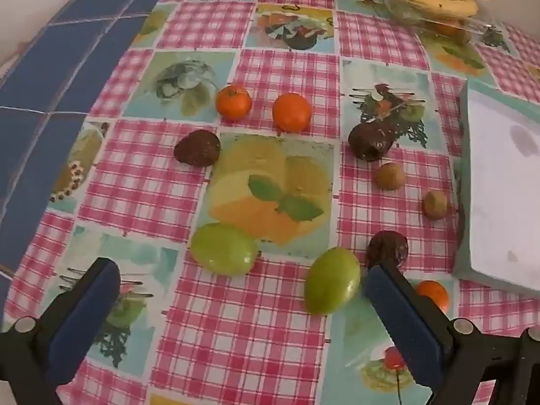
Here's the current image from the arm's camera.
* **the green fruit @ x=224, y=248 est. width (inches):** 2
* **the dark fruit @ x=199, y=148 z-depth (inches):** 10
* **the green fruit @ x=224, y=248 depth value (inches):** 8
